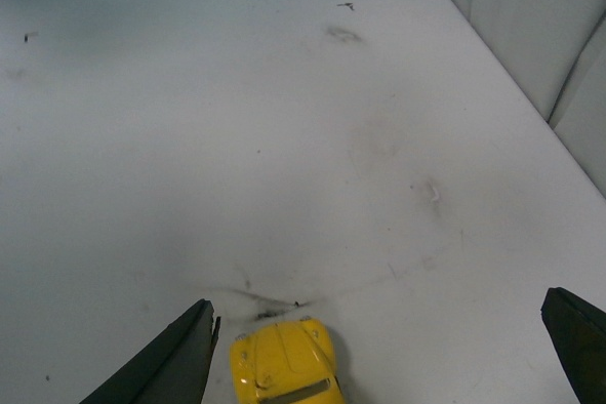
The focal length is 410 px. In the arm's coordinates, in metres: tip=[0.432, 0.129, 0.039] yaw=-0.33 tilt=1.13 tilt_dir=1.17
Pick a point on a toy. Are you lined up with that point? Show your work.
Toy: pixel (289, 380)
Where the gripper would land if it went straight down: (317, 377)
Gap right in the image ≈ -0.011 m
Gap up in the image ≈ -0.003 m
Image right, in the arm's axes = (cos(yaw), sin(yaw)) = (cos(-0.33), sin(-0.33)) = (0.946, -0.324)
Image up, in the arm's axes = (-sin(yaw), cos(yaw)) = (0.324, 0.946)
Move = gap right × image right + gap up × image up = -0.011 × (0.946, -0.324) + (-0.003) × (0.324, 0.946) = (-0.011, 0.001) m
New position = tip + move = (0.432, 0.129) + (-0.011, 0.001) = (0.421, 0.130) m
Distance to move = √((-0.011)² + 0.001²) = 0.011 m
Lined up (within 0.02 m)? 0.011 < 0.02, so yes
